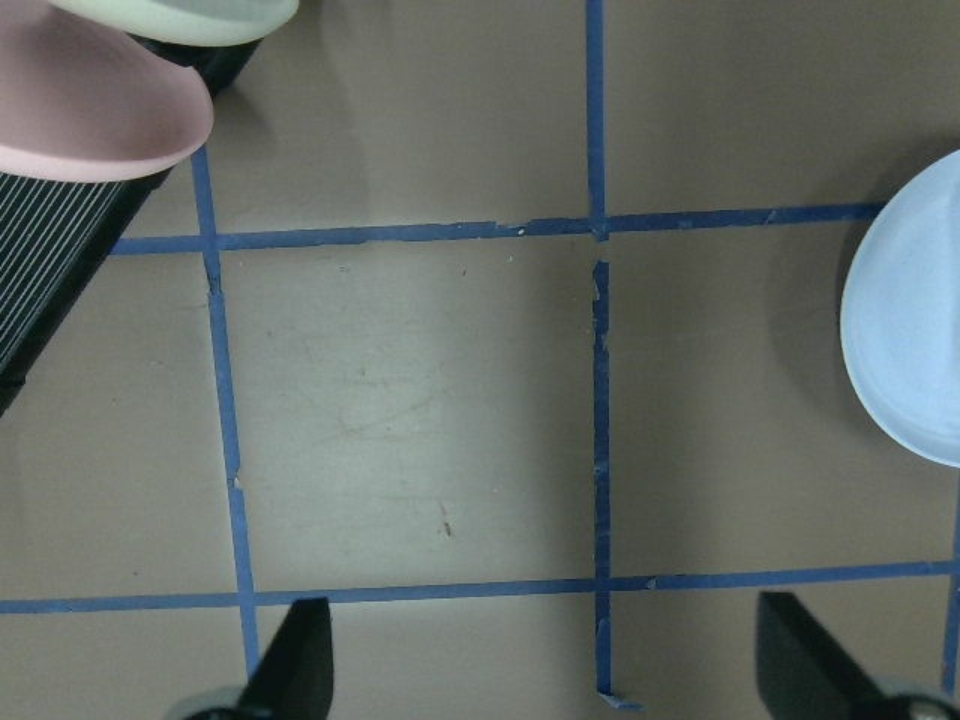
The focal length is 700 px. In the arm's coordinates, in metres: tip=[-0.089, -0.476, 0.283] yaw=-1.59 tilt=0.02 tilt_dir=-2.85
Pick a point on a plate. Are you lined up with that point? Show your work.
Plate: pixel (902, 291)
Going straight down, the gripper lands at: (504, 393)
Offset right in the image ~ 0.247 m
Offset up in the image ~ 0.061 m
Image right, in the arm's axes = (cos(yaw), sin(yaw)) = (cos(-1.59), sin(-1.59)) = (-0.019, -1.000)
Image up, in the arm's axes = (-sin(yaw), cos(yaw)) = (1.000, -0.019)
Move = offset right * image right + offset up * image up = 0.247 * (-0.019, -1.000) + 0.061 * (1.000, -0.019) = (0.056, -0.248) m
Target = tip + move = (-0.089, -0.476) + (0.056, -0.248) = (-0.033, -0.724) m
Distance to move = sqrt(0.056**2 + (-0.248)**2) = 0.254 m
Lined up (within 0.02 m)? 0.254 >= 0.02, so no
